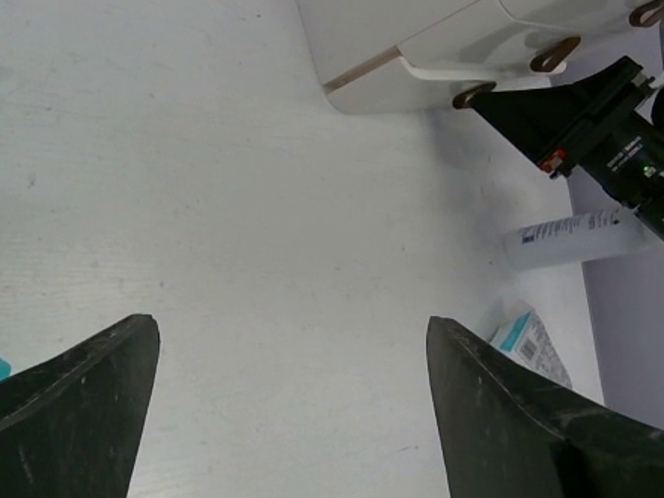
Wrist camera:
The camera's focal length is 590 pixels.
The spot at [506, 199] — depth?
61.7 cm
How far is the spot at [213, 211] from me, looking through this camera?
37.4 cm
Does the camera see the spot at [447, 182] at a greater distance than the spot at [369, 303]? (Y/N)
Y
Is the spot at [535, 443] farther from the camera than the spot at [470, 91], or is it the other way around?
the spot at [470, 91]
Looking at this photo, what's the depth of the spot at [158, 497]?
31.8 cm
